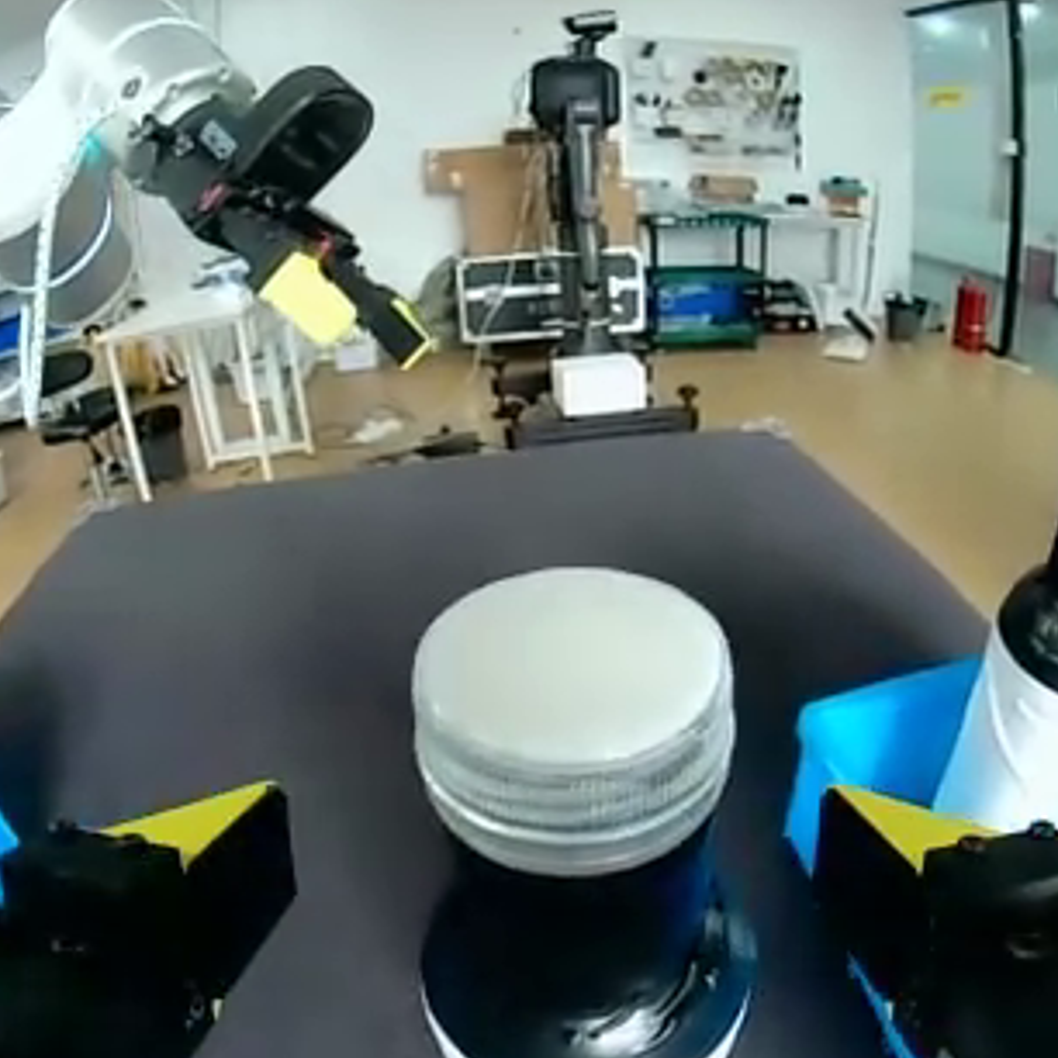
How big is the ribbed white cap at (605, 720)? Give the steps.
Actual size ≈ 3.6 cm
Edges: (416, 720), (731, 720)
Apparent size = 731 − 416 = 315 px
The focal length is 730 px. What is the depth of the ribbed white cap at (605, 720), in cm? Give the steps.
Depth = focal length × actual size ÷ apparent size = 730 × 3.6 ÷ 315 = 8.3 cm
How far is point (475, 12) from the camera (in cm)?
325.6
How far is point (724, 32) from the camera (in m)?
3.53
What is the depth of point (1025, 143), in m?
3.08
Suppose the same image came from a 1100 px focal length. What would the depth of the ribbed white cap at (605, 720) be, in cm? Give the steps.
Depth = focal length × actual size ÷ apparent size = 1100 × 3.6 ÷ 315 = 12.6 cm
